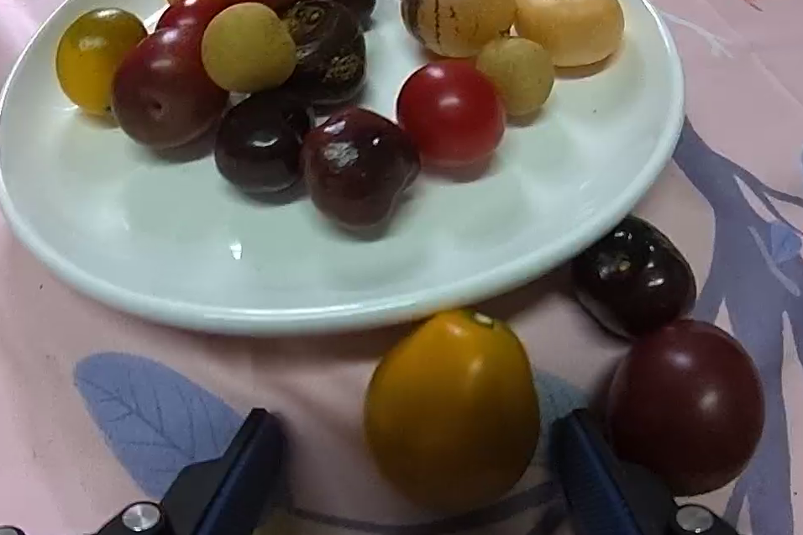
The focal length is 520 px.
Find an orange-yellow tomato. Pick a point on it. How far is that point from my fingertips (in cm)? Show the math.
Where the fingertips would meet: at (417, 416), depth ~ 13.1 cm
Orange-yellow tomato: at (451, 409), depth ~ 9.2 cm
Forward = object depth - fingertip depth = 9.2 - 13.1 = -3.9 cm
Right of the fingertips ~ 0.6 cm
Down from the fingertips ~ -1.2 cm
Total distance = sqrt(forward**2 + right**2 + down**2) = sqrt((-3.9)**2 + 0.6**2 + (-1.2)**2) = 4.1 cm
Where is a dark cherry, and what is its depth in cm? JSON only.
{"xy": [634, 275], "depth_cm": 11.9}
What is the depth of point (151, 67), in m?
0.13
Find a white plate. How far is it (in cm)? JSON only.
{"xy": [126, 254], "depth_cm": 12.9}
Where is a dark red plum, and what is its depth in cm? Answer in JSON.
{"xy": [684, 405], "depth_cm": 9.5}
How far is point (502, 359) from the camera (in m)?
0.10
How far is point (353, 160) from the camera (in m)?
0.13
